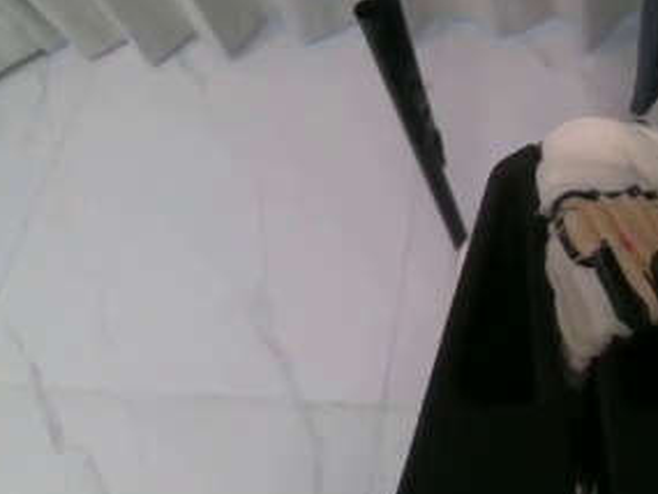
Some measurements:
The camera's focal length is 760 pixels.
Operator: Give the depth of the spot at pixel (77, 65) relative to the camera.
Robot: 1.78 m
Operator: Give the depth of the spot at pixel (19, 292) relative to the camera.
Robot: 1.55 m
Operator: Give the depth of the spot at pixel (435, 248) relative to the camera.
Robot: 1.34 m
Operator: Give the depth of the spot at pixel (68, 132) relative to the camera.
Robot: 1.70 m
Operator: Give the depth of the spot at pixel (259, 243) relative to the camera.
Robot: 1.45 m
